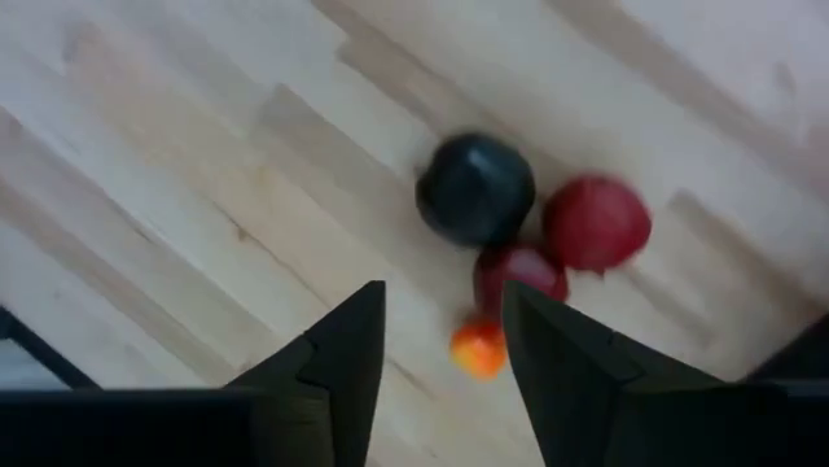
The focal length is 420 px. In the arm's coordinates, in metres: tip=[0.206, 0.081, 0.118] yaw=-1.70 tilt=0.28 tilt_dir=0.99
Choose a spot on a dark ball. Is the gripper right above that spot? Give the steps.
Dark ball: pixel (473, 191)
Where the gripper would land: (484, 226)
Error right in the picture ≈ -0.005 m
Error up in the picture ≈ 0.016 m
Picture right, in the arm's axes = (cos(yaw), sin(yaw)) = (cos(-1.70), sin(-1.70)) = (-0.129, -0.992)
Picture up, in the arm's axes = (-sin(yaw), cos(yaw)) = (0.992, -0.129)
Move = error right * picture right + error up * picture up = -0.005 * (-0.129, -0.992) + 0.016 * (0.992, -0.129) = (0.017, 0.003) m
Target = tip + move = (0.206, 0.081) + (0.017, 0.003) = (0.223, 0.084) m
Distance to move = sqrt(0.017^2 + 0.003^2) = 0.017 m
Lined up (within 0.02 m)? 0.017 < 0.02, so yes
